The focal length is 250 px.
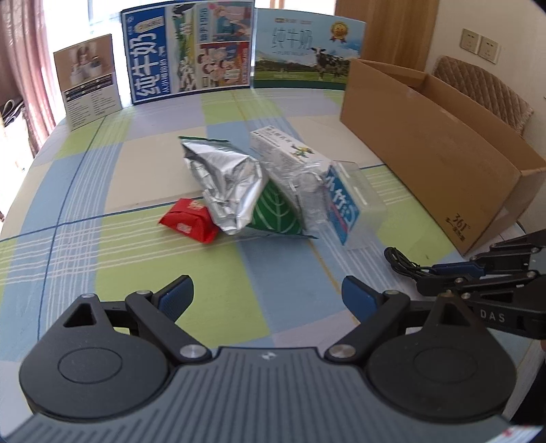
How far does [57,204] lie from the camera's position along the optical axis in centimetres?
26.0

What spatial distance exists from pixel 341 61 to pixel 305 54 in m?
0.097

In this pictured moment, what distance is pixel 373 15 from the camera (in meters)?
0.570

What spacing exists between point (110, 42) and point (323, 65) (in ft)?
1.595

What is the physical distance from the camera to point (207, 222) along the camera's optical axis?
0.239m

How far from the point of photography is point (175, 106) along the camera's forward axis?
0.463 m

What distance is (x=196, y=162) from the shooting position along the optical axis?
0.921ft

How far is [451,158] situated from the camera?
0.233 meters

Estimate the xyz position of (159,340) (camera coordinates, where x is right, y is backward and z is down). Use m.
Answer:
(-0.032, -0.063, 0.036)

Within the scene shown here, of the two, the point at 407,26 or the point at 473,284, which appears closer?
the point at 473,284

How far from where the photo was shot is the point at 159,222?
0.236m

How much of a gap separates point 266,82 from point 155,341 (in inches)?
23.52

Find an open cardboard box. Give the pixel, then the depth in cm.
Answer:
(427, 147), 26.7 cm

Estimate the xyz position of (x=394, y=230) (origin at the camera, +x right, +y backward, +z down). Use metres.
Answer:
(0.145, -0.267, 0.016)

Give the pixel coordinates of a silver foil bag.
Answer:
[225,184]

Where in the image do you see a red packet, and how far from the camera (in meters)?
(189,225), 0.241 meters

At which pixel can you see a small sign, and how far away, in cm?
[89,82], 36.3 cm

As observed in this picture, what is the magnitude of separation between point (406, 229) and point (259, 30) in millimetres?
490

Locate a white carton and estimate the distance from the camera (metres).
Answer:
(287, 153), 0.312 metres

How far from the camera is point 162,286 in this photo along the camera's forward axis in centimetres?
20.5

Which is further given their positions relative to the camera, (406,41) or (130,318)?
(406,41)

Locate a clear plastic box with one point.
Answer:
(351, 208)

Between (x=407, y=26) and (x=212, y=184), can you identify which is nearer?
(x=212, y=184)
